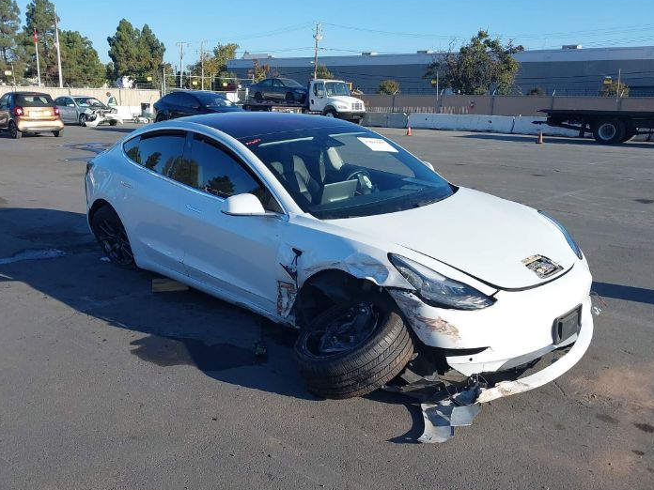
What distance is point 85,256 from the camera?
686 centimetres

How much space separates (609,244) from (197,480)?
621 centimetres

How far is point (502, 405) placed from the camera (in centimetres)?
377

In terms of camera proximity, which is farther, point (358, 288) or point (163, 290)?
point (163, 290)

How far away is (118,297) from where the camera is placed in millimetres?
5578

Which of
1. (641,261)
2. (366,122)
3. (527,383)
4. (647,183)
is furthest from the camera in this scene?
(366,122)

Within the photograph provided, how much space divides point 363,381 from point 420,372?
14.5 inches

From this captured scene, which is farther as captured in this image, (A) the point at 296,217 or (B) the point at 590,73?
(B) the point at 590,73

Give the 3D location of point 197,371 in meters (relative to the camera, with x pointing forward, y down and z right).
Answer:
(4.17, 0.82, -0.84)

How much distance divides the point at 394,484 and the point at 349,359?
2.38 ft

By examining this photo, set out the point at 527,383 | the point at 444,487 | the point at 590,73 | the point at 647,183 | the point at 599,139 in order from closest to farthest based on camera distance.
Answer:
the point at 444,487, the point at 527,383, the point at 647,183, the point at 599,139, the point at 590,73

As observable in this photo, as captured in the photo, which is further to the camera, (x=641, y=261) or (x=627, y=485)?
(x=641, y=261)

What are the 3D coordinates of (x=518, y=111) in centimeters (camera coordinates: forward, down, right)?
(4725, -982, 1402)

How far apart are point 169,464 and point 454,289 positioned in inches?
67.3

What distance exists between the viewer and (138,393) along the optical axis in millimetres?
3874

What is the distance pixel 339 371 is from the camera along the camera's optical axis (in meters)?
3.54

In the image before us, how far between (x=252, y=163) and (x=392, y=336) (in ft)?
5.95

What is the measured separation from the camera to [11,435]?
11.2 ft

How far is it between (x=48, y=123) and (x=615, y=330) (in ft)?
71.4

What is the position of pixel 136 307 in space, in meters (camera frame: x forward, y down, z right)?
(5.32, 0.52, -1.58)

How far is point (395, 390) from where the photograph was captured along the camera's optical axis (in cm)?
380

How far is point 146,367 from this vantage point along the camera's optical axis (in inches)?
166

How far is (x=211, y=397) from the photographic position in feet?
12.6
